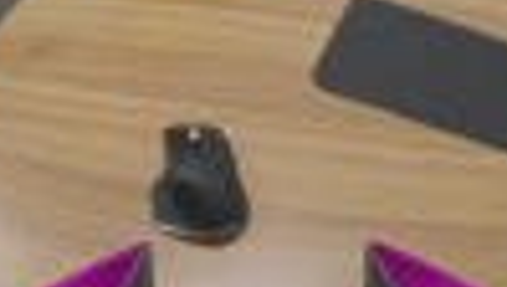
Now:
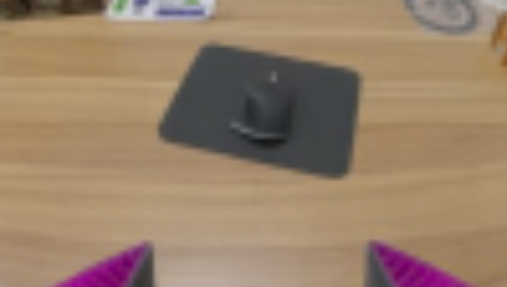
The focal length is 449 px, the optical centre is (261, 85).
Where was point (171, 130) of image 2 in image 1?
[326, 78]
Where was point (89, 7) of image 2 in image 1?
out of view
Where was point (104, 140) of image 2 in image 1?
[244, 80]
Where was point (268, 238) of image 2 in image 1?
[445, 213]
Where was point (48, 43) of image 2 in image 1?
out of view
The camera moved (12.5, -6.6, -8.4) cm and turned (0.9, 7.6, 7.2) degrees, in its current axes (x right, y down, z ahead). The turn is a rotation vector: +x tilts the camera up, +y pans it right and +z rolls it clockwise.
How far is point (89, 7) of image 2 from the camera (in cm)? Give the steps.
Same point in image 1: out of view, so can't triangulate
Depth ≈ 76.7 cm
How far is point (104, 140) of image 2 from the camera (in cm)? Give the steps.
Same point in image 1: (244, 80)
Lens distortion: too large to triangulate
Depth ≈ 57.2 cm
